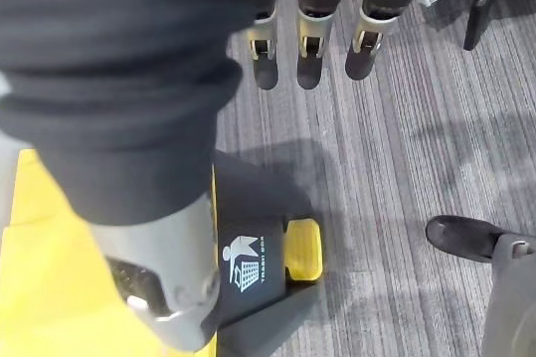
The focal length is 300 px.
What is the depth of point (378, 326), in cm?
56.2
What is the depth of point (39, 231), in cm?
36.1
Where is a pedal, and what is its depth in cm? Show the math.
Pixel: (304, 263)
Endpoints: (303, 219), (303, 280)
Apparent size = 280 - 219 = 61 px
Actual size: about 12.0 cm
Depth = focal length * actual size / apparent size = 300 * 12.0 / 61 = 59.0 cm
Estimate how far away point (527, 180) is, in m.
0.513
